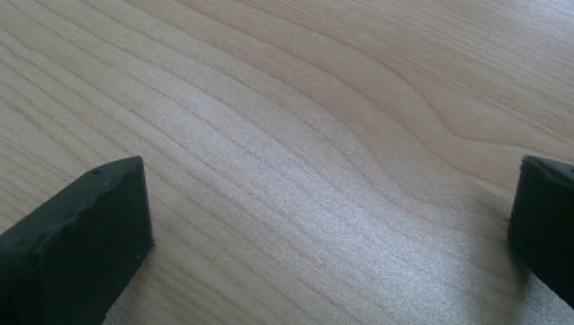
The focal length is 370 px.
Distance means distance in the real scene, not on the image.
Euclidean distance point <83, 137> to point <17, 7>: 3 inches
point <83, 137> z distance from camera: 4 inches
depth reading for point <17, 7>: 5 inches
nearer item, point <149, 95> vs point <369, 300>: point <369, 300>
point <530, 56> z-depth: 5 inches
point-to-point distance point <530, 56>–point <405, 105>: 2 inches
depth to point <405, 105>: 4 inches
point <266, 73> depth: 5 inches
